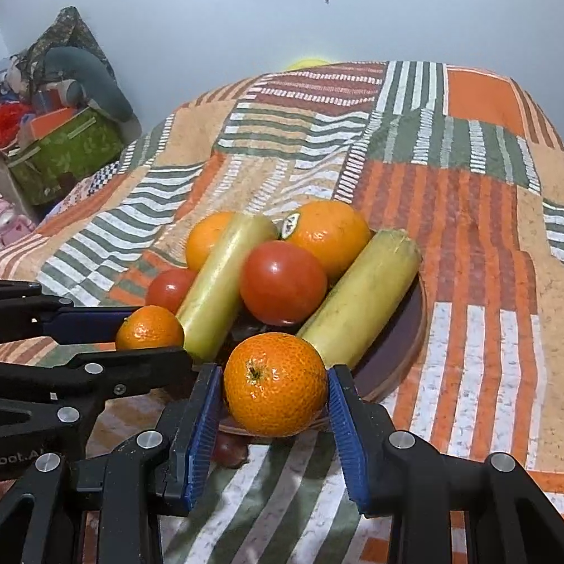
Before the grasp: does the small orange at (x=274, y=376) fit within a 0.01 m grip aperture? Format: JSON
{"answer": false}

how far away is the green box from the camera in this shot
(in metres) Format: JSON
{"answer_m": 1.287}

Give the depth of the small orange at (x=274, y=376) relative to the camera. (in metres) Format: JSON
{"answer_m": 0.104}

